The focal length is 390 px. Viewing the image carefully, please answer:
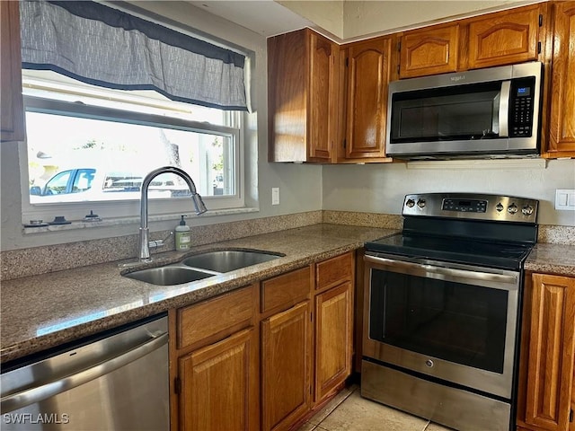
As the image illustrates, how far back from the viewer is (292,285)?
1.75m

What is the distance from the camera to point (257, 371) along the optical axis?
1581 mm

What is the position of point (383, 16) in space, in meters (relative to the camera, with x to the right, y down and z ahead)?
(0.59, -1.22, 2.40)

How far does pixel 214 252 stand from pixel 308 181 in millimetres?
1133

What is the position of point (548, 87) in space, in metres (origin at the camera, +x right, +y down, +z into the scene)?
(1.30, -0.64, 1.94)

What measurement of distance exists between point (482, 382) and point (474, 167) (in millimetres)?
1239

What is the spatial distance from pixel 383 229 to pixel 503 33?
1333 millimetres

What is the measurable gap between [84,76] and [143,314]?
3.43ft

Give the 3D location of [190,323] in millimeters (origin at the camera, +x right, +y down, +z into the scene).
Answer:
(-318, 353, 1275)

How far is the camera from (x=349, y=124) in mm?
2570

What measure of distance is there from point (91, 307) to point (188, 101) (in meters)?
1.24

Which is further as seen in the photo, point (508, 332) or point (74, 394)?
point (508, 332)

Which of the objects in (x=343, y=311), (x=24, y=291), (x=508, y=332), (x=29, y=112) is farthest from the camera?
(x=343, y=311)

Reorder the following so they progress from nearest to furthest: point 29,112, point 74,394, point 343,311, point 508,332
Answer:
point 74,394 < point 29,112 < point 508,332 < point 343,311

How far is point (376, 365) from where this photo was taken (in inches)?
86.3

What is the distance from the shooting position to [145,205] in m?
1.70

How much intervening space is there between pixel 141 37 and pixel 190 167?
684 millimetres

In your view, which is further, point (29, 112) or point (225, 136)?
point (225, 136)

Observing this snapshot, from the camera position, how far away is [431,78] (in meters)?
2.19

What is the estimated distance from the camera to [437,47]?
2225 millimetres

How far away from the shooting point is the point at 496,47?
2.04m

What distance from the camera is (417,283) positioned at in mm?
2027

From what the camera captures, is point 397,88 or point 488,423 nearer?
point 488,423
